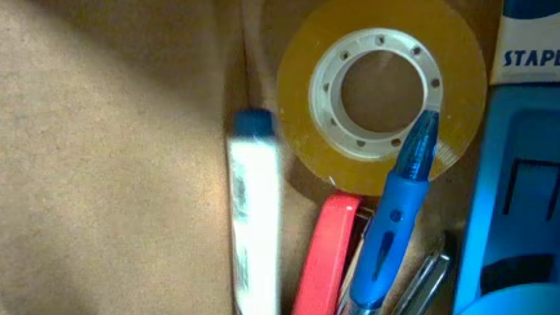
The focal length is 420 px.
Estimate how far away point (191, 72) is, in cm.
11.6
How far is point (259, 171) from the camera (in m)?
0.13
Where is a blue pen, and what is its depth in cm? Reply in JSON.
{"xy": [407, 180], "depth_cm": 10.7}
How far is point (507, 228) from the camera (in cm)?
10.8
